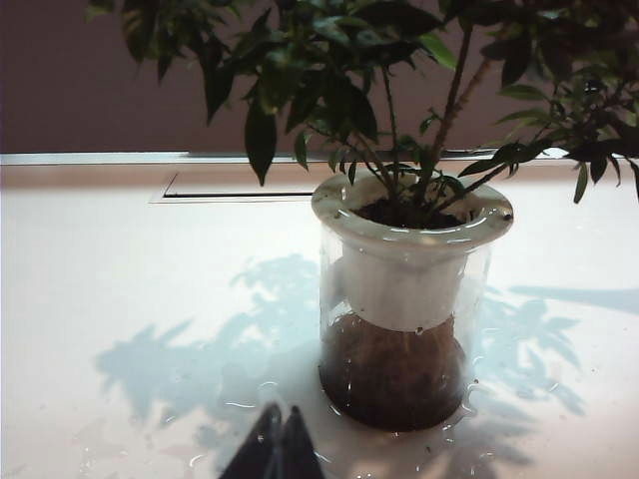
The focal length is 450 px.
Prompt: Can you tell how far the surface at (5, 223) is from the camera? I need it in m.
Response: About 0.527 meters from the camera.

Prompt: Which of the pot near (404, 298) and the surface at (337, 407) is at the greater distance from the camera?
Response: Probably the surface at (337, 407).

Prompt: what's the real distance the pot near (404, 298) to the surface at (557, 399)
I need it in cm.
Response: About 15.0 centimeters, straight-line.

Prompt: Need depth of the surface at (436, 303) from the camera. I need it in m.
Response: Looks like 0.252 meters.

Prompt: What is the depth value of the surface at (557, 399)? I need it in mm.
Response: It's 309 millimeters away.

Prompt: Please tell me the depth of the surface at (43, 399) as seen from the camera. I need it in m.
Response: About 0.301 meters.

